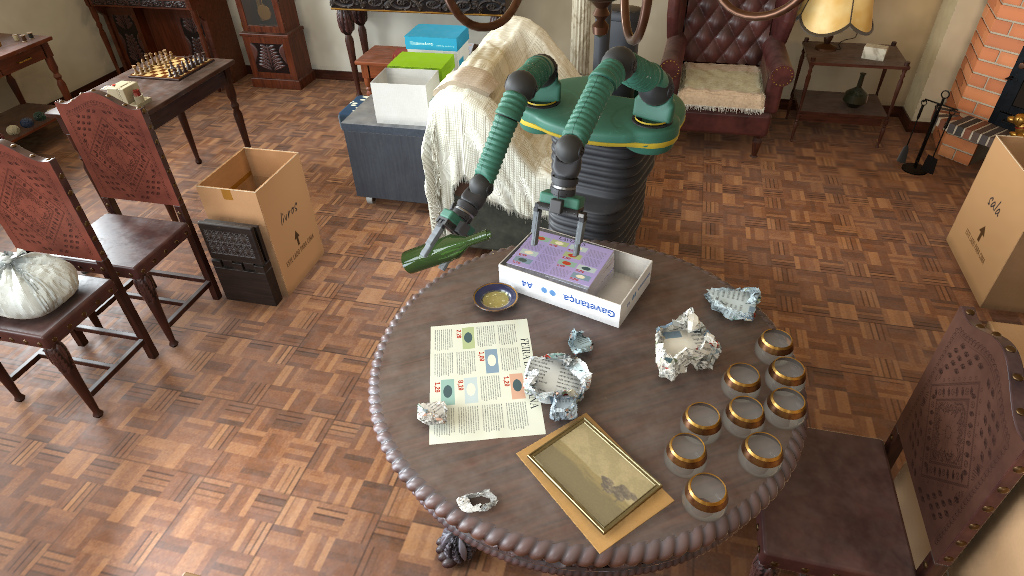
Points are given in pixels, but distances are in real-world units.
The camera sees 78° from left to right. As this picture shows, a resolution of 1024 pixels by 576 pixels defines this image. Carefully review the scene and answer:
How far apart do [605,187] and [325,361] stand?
1.466 m

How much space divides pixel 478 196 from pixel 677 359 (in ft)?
2.394

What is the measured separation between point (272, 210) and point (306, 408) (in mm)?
962

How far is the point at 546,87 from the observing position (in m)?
2.153

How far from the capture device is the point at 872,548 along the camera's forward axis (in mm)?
1584

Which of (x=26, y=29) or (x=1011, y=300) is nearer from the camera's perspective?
(x=1011, y=300)

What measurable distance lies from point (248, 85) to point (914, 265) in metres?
5.136

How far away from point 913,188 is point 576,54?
2.341 metres

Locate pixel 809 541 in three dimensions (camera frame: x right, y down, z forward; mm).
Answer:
(753, 642, 1603)

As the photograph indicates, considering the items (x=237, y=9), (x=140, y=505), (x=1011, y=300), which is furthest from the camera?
(x=237, y=9)

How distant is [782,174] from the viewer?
4.000 m

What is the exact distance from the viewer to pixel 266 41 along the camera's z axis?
5158 millimetres

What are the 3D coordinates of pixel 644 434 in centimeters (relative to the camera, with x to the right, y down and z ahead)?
(31.7, 35.0, 151.4)

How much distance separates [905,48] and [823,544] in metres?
4.035

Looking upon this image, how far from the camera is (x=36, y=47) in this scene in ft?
14.191

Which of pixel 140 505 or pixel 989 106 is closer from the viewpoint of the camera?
pixel 140 505

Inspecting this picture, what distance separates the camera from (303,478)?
92.33 inches

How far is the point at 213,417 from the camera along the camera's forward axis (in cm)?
258.6

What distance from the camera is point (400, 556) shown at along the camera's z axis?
2098 mm

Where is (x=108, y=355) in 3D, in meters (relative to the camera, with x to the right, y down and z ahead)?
(-1.840, 0.308, 2.889)

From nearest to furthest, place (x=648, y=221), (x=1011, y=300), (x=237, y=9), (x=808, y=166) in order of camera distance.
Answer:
(x=1011, y=300) < (x=648, y=221) < (x=808, y=166) < (x=237, y=9)

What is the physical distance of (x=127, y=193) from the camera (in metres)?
2.862

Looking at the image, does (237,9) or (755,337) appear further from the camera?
(237,9)
